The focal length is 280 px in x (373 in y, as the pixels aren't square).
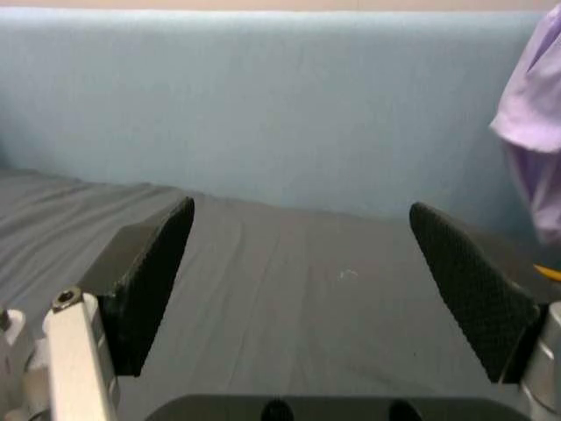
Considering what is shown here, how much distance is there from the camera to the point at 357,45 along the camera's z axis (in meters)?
0.587

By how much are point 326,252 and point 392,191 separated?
26.0 centimetres

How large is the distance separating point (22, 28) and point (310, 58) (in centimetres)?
71.5

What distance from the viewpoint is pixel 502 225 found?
0.636 metres

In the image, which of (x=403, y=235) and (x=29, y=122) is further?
(x=29, y=122)

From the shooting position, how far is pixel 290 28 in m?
0.595

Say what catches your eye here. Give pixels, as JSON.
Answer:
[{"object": "shirt", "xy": [535, 114]}]

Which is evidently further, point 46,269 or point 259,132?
point 259,132

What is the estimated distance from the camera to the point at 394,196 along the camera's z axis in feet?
2.152

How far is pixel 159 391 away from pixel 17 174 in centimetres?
75.9

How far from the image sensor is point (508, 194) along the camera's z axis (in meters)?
0.612

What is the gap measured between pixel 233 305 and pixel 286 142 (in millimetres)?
362

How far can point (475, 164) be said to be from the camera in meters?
0.610

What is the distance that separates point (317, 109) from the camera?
63.3 centimetres

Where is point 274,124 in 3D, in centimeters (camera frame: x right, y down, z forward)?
(-0.7, -15.2, 65.8)

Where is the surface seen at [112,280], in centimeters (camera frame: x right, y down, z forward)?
(-4.7, 1.5, 8.1)

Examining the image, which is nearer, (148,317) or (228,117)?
(148,317)

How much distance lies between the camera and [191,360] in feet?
1.056
